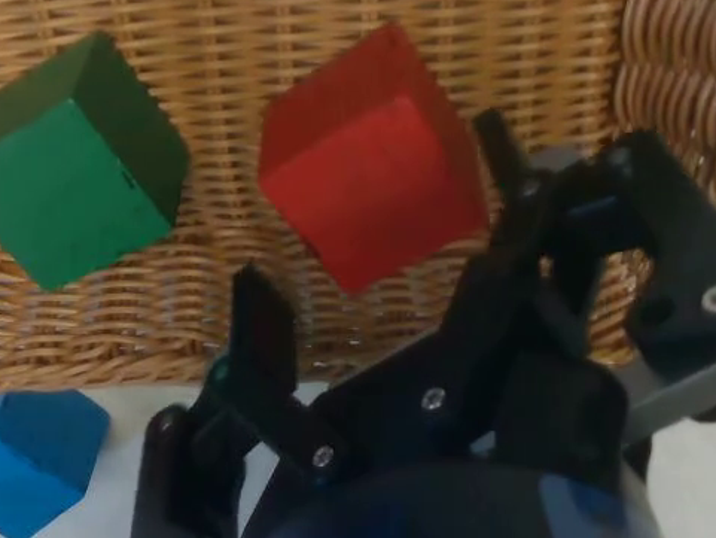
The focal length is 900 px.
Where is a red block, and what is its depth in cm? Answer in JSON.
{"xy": [368, 167], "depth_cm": 25.0}
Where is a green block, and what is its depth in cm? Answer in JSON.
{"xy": [67, 163], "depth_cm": 25.8}
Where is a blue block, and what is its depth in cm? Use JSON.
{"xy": [18, 458], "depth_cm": 36.4}
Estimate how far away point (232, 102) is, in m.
0.299
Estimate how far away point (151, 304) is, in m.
0.324
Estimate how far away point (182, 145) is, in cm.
30.3
